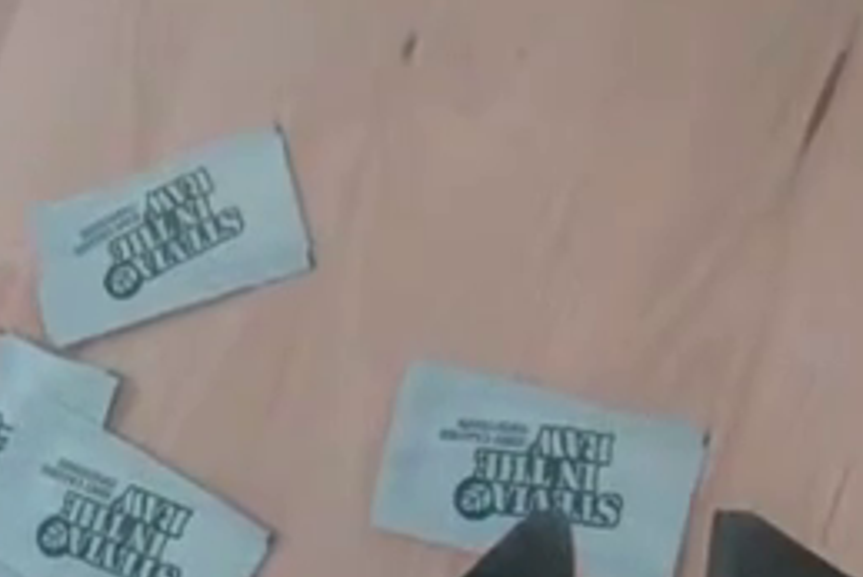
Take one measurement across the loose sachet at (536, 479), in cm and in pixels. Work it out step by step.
Physical size ≈ 6.3 cm
Edges: (384, 441), (687, 517)
Size in the image = √((687 - 384)² + (517 - 441)²) = 312 px
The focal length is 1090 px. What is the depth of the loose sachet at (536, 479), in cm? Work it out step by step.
Depth = focal length × physical size / size in the image = 1090 × 6.3 / 312 = 22.0 cm
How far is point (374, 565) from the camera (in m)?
0.22
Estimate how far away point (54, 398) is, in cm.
23.5
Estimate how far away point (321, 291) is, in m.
0.23
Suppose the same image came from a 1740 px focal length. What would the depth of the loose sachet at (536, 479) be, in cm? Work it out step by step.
Depth = focal length × physical size / size in the image = 1740 × 6.3 / 312 = 35.1 cm
